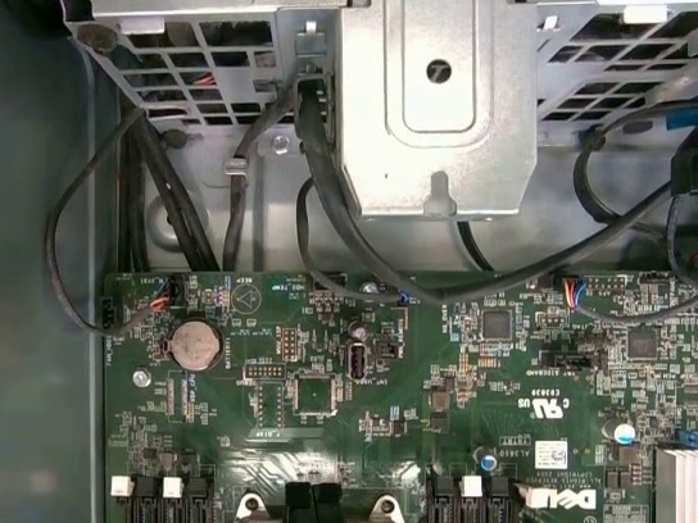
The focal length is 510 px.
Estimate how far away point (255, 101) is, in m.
0.191
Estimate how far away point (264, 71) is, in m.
0.165
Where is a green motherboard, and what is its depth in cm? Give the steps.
Pixel: (266, 381)
Opposite edges: (106, 433), (685, 445)
Size in pixels = sqrt((685 - 106)^2 + (445 - 433)^2) = 579 px
Real size ≈ 23.6 cm
Distance from the camera = focal length * real size / size in pixels = 510 * 23.6 / 579 = 20.8 cm
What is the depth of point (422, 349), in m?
0.208
